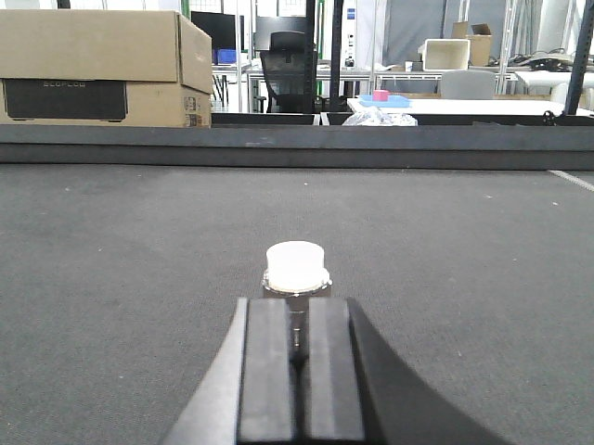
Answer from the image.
### Quick check: how far is the point at pixel (93, 65) from pixel (521, 282)?
836 millimeters

### What's the spatial distance between the point at pixel (122, 249) and the point at pixel (294, 268)?
328 millimeters

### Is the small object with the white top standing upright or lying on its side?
It is standing upright with its white top facing up.

### Tell me: the point at pixel (294, 268) or the point at pixel (93, 65), which is nearer the camera?
the point at pixel (294, 268)

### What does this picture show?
It shows a gripper's dark fingers in front of a small white-topped object on a dark grey surface, with boxes, a chair and windows in the background.

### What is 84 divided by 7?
It is 12.

### Based on this photo, what's the distance between pixel (131, 362) and pixel (201, 116)?
779 millimeters

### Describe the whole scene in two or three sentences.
A small dark object with a round white top stands on a wide dark grey surface, just beyond the dark gripper fingers at the bottom of the view. Behind the far edge of the surface are cardboard boxes on the left, a dark mesh-backed chair and a table with assorted items. Large windows let in bright light at the back.

